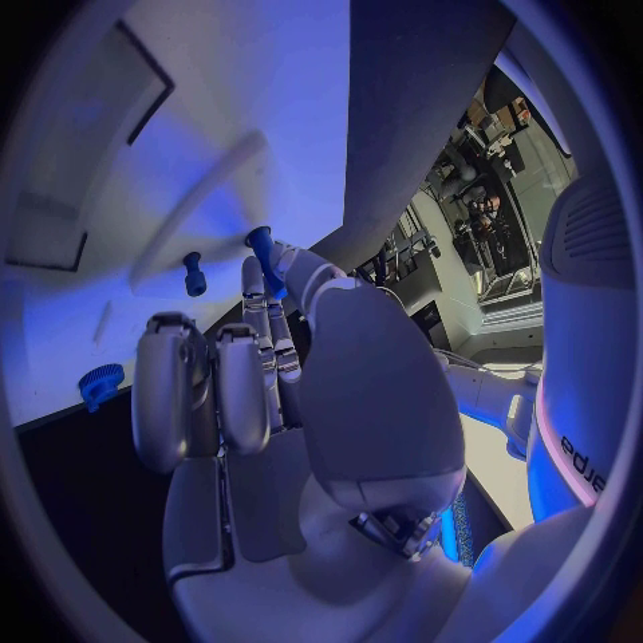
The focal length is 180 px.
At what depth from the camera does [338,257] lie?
1.197ft

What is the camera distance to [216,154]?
0.197 ft

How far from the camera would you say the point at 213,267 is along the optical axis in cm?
12.5

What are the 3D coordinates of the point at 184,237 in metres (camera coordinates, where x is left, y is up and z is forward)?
(0.074, 0.037, 0.081)

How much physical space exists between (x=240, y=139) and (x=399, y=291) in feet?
4.79

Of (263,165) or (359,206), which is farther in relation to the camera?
(359,206)

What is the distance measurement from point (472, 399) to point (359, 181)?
415mm

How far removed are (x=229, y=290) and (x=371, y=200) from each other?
196 millimetres

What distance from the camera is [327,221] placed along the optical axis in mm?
192

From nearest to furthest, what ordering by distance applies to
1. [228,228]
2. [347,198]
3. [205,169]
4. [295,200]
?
[205,169], [228,228], [295,200], [347,198]

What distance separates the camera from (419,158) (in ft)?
0.53

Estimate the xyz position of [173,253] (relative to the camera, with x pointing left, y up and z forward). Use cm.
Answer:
(8.5, 3.2, 8.4)

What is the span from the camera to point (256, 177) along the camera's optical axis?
8.2cm

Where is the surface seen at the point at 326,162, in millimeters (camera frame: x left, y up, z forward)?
(-7, 88, 107)

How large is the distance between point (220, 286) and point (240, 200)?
0.296 feet

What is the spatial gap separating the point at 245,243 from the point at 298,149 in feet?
0.22

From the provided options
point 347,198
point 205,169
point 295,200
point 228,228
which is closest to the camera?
point 205,169

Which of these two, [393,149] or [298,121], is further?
[393,149]

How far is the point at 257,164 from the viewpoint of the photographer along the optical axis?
75 millimetres

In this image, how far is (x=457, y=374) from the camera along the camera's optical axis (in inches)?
13.30

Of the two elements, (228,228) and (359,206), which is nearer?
(228,228)

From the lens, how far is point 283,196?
4.36 inches

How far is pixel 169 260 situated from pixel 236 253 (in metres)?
0.05
